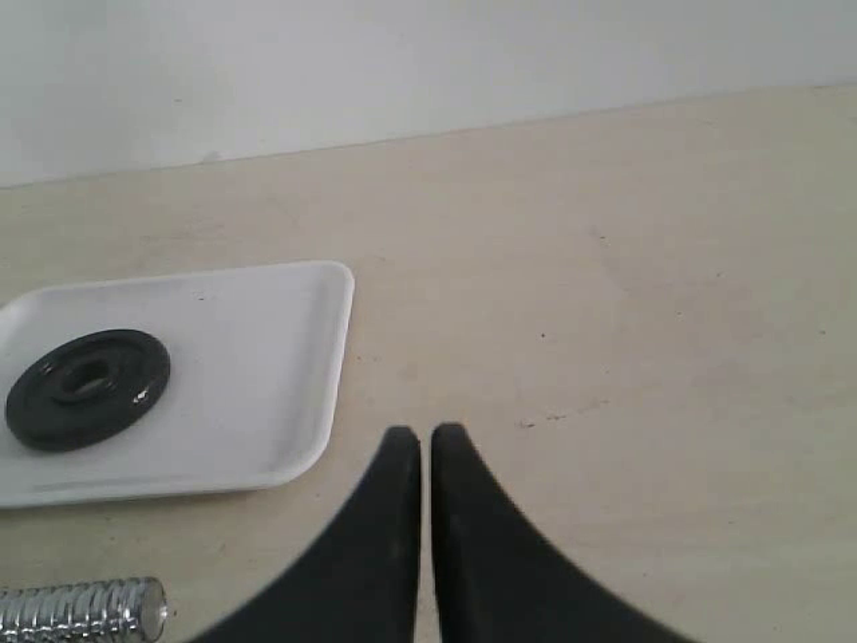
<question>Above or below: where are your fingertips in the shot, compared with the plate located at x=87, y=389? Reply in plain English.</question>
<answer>The fingertips appear below the plate located at x=87, y=389 in the shot.</answer>
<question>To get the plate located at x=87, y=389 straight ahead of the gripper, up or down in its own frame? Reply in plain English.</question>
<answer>You'd move down.</answer>
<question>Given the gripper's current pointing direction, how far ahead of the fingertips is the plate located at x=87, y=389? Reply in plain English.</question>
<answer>25.9 cm or so.</answer>
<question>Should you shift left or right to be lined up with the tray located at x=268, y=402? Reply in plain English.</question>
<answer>The answer is left.</answer>
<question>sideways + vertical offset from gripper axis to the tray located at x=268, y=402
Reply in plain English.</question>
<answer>It's 8.9 cm left and 11.6 cm down.</answer>
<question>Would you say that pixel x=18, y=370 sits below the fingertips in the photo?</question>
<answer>No.</answer>
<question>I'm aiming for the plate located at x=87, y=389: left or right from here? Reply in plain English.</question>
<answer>Going by the photo, left.</answer>
